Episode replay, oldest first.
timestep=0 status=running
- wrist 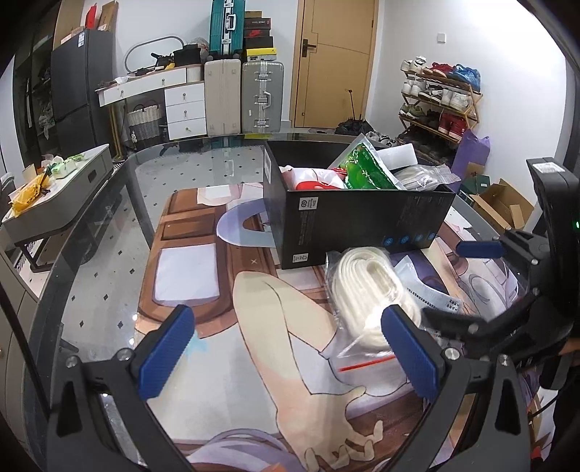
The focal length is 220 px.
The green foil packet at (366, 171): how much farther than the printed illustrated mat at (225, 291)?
2.6 cm.
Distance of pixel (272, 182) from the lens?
19.5 cm.
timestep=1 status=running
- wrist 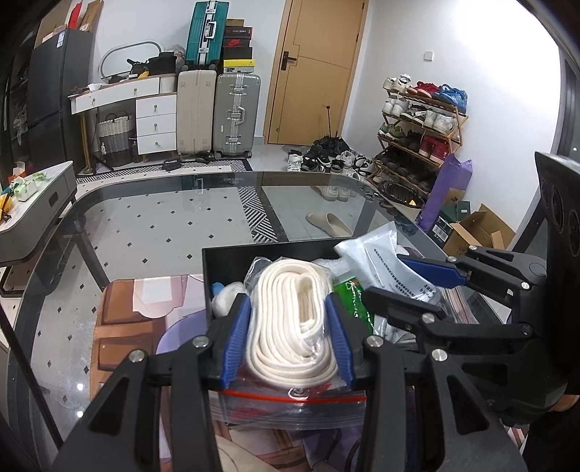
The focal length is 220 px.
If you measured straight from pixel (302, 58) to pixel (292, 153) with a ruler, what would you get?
113.4 cm.
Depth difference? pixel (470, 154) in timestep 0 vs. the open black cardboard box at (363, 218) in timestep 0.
79.9 cm.
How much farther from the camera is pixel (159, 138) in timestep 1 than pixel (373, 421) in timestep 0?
133.4 cm.
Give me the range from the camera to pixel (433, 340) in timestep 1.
8.3 cm.
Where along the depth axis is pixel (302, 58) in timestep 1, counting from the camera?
170.1 cm.
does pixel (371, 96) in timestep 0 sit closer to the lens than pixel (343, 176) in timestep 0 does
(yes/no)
No.
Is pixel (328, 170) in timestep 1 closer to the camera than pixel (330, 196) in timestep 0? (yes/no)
No.
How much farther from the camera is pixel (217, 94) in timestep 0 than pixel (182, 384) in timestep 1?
141.1 cm.
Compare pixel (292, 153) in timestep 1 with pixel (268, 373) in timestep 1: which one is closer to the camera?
Pixel (268, 373) in timestep 1.
